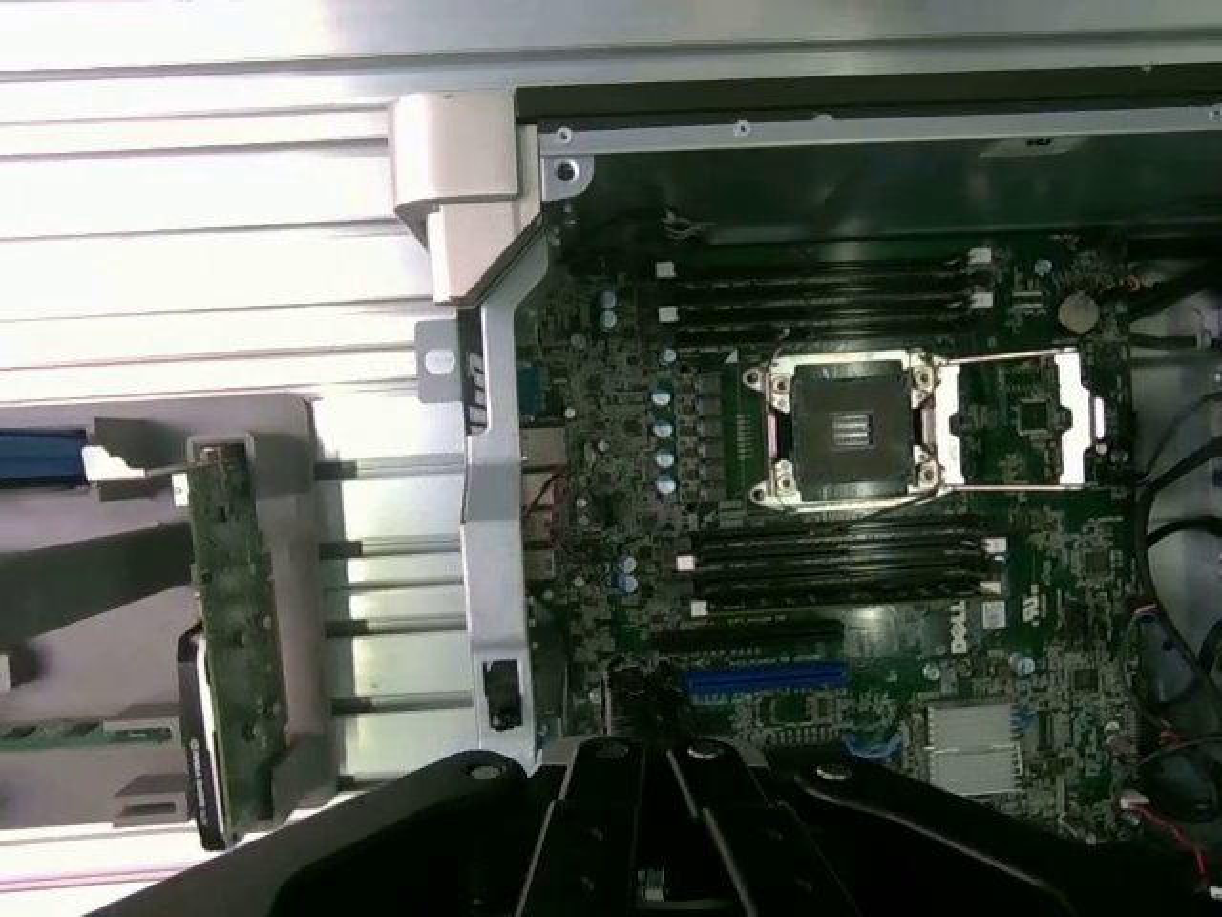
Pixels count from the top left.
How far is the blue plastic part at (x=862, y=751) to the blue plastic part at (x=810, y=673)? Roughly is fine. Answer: About 5cm
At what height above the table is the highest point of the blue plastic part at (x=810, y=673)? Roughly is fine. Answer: About 2cm
